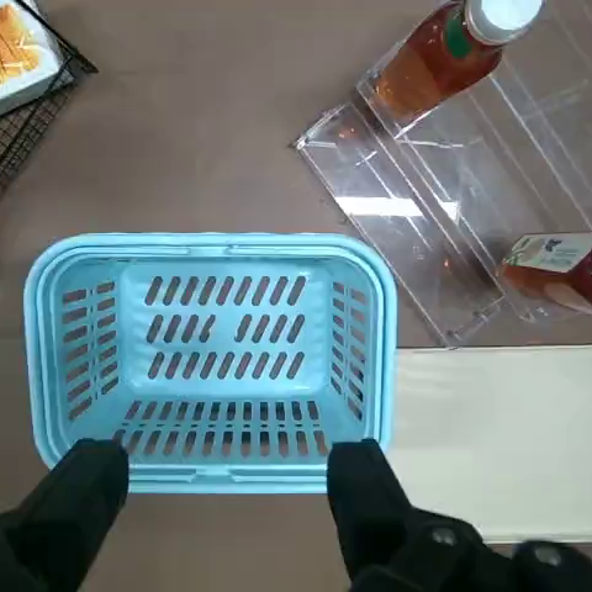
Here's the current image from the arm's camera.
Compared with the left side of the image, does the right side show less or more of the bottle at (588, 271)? More.
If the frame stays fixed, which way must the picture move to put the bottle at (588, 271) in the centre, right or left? Left.
